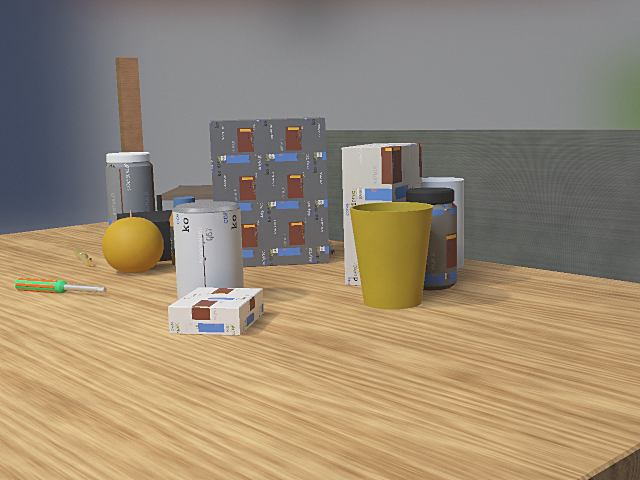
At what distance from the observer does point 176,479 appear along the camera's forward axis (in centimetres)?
48.7

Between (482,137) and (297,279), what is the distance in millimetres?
567

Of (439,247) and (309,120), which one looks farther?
(309,120)

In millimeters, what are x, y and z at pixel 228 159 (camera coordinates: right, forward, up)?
(-122, 1116, 107)

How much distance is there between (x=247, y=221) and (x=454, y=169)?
52.6 centimetres

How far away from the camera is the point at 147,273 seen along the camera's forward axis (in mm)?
1118

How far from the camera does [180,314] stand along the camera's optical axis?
2.630 ft

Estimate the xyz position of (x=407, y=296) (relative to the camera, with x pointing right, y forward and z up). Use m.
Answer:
(0.092, 0.878, -0.059)

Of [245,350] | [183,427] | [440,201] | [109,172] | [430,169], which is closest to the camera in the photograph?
[183,427]

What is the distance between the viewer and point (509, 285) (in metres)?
0.978

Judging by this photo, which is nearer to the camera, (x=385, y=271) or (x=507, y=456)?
(x=507, y=456)

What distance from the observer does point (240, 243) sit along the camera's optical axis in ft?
3.017

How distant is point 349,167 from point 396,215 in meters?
0.150

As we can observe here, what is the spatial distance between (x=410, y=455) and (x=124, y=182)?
91.4cm

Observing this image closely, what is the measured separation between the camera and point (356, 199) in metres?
0.983

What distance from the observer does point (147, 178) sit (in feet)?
4.383

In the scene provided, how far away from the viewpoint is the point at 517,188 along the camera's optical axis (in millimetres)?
1422
